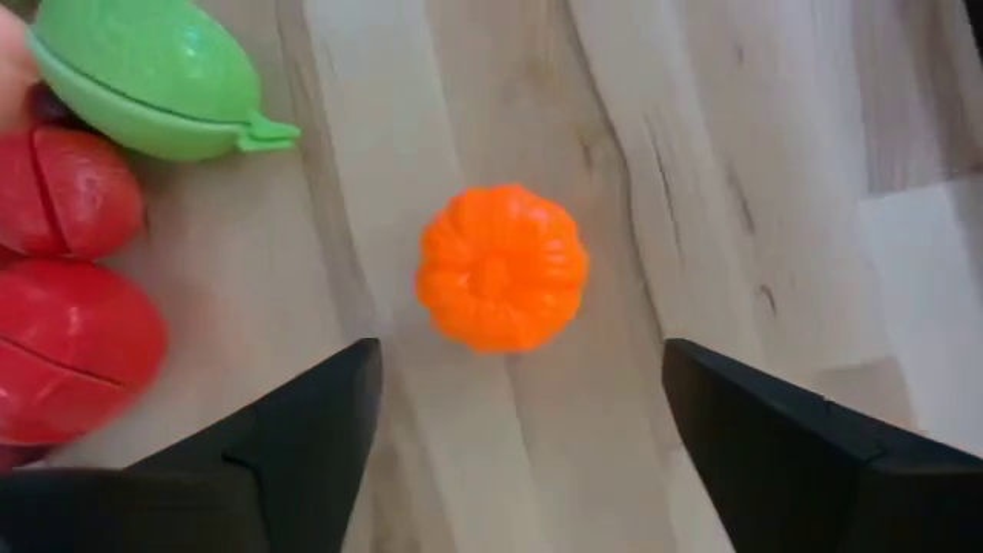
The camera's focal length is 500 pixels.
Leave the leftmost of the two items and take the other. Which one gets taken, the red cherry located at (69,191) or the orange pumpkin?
the orange pumpkin
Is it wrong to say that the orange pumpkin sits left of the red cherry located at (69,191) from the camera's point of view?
yes
